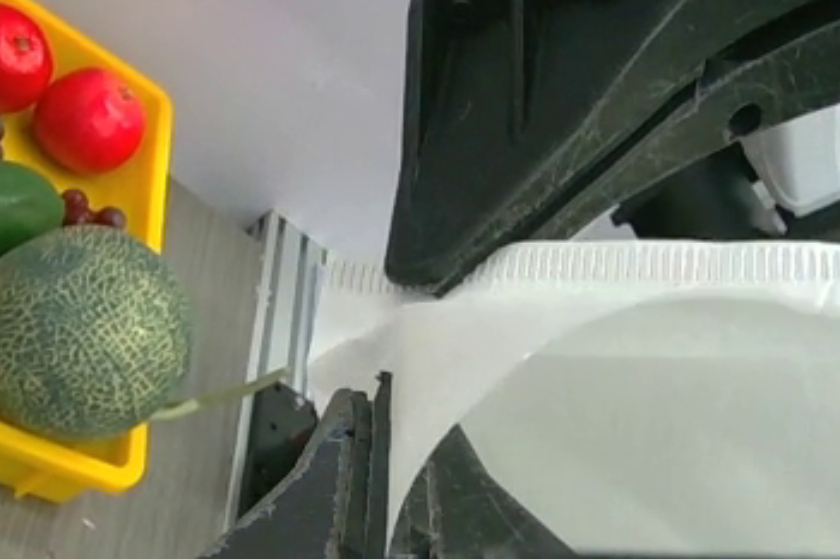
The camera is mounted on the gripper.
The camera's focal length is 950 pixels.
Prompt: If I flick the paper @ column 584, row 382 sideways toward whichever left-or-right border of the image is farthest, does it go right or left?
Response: left

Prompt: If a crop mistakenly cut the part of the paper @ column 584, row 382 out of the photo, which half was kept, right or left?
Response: left

